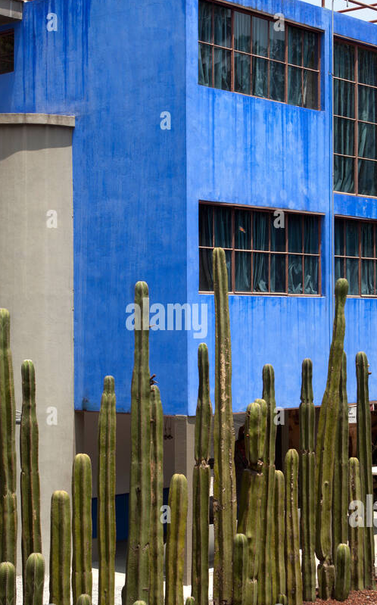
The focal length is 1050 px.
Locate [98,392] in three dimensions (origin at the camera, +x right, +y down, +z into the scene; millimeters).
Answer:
(-1367, 1372, 16005)

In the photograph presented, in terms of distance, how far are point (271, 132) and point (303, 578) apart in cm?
756

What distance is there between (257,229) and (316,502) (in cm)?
599

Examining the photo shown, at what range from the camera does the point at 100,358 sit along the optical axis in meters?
15.9

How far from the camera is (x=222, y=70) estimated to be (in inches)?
618

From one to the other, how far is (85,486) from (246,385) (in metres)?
6.97

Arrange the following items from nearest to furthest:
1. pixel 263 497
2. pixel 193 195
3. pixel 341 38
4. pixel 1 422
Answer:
pixel 1 422, pixel 263 497, pixel 193 195, pixel 341 38

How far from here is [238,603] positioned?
34.6 ft

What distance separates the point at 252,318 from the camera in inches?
634

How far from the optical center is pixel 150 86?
15.2m

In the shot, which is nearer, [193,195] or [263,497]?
[263,497]

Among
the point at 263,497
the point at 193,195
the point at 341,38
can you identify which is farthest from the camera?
the point at 341,38

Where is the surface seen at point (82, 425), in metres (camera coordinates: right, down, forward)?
(-1.66, 1.92, 16.46)

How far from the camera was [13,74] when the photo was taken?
1703 cm

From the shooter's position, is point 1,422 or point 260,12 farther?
point 260,12

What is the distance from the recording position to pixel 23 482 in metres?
9.03

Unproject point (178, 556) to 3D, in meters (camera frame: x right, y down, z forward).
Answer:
(-0.10, 2.41, 9.89)

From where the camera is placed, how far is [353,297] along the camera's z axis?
18.2 meters

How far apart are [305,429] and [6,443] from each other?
12.4ft

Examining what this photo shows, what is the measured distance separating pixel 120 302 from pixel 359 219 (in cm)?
522

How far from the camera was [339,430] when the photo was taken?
1185cm

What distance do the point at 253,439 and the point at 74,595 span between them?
8.01ft
